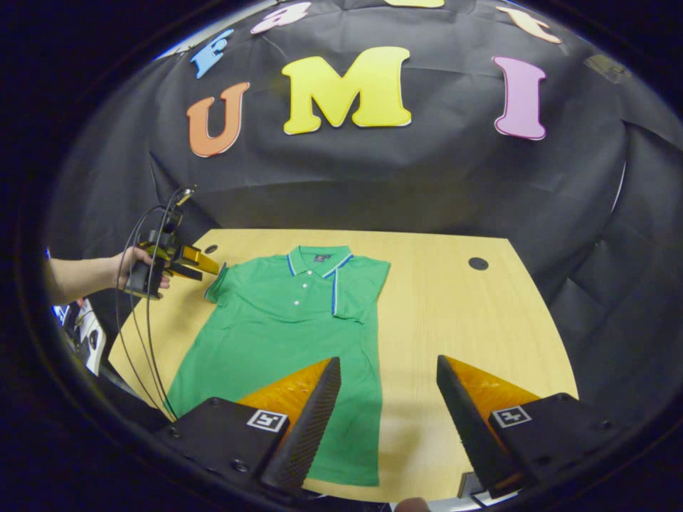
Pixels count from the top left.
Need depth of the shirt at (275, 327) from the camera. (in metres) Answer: 0.420 metres
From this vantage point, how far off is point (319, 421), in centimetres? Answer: 8.3 centimetres
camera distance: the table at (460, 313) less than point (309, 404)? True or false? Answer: false
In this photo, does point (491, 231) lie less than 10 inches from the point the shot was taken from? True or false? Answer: false
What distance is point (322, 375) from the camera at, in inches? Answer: 4.7 inches
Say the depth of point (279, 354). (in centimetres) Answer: 36.4 centimetres
